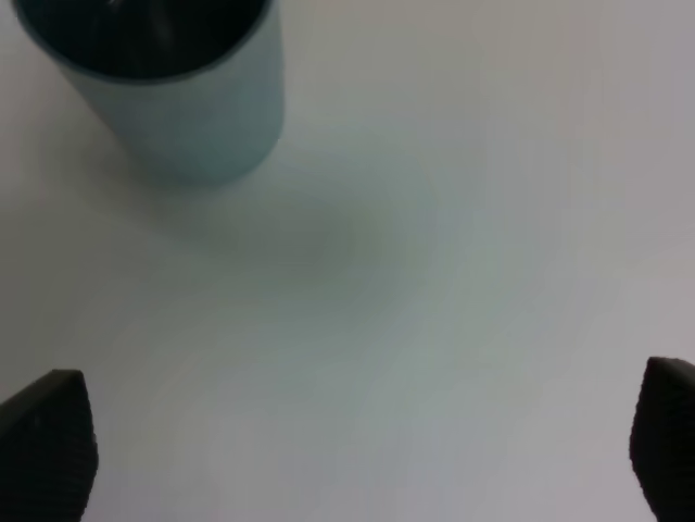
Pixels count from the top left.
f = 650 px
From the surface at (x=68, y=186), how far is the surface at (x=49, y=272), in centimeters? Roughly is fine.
roughly 3 centimeters
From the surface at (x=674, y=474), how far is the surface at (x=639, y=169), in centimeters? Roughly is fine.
roughly 19 centimeters
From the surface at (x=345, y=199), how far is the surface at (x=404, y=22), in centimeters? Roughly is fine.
roughly 8 centimeters
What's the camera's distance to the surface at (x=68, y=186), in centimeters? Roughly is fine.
It's about 25 centimeters away.
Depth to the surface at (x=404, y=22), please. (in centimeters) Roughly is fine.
Depth: 28 centimeters.
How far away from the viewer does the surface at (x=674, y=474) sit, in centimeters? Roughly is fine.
11 centimeters.
